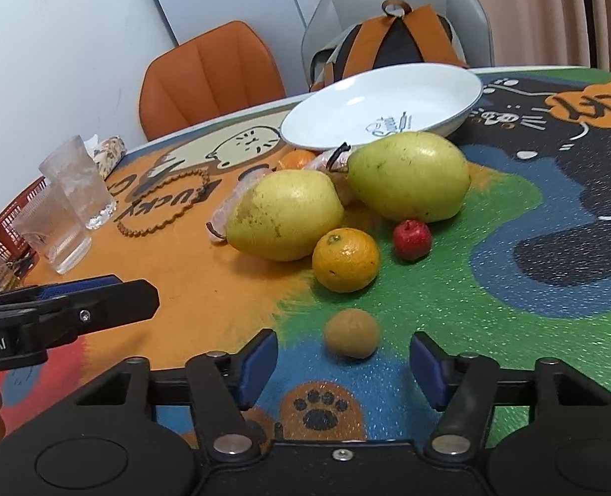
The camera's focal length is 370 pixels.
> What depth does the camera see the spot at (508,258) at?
I'd say 19.6 cm.
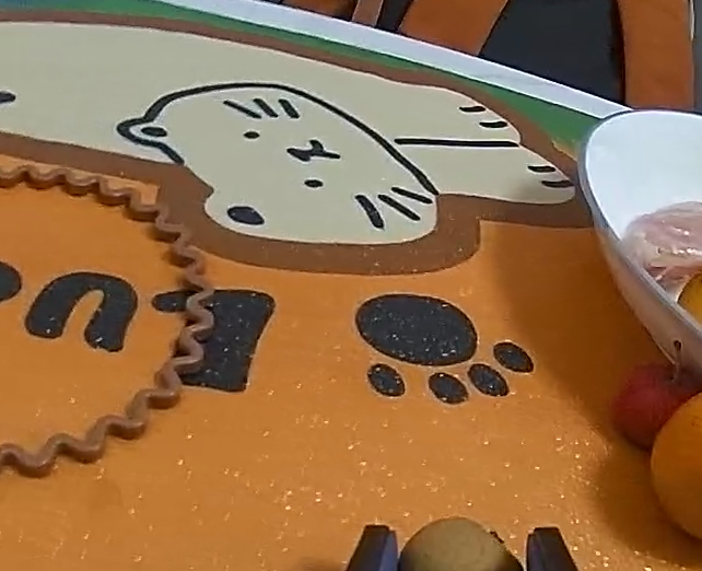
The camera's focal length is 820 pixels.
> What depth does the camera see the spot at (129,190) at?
I'd say 25.8 cm.
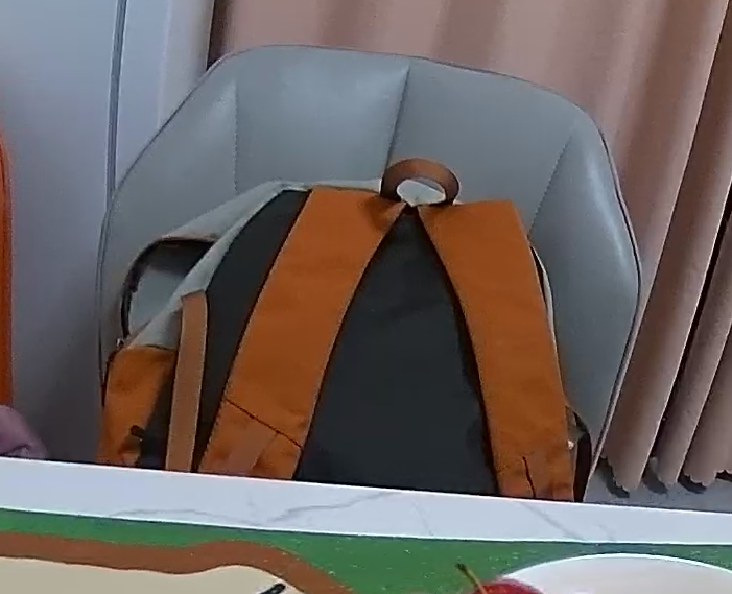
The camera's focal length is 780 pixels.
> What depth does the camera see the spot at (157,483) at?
I'd say 34.2 cm.
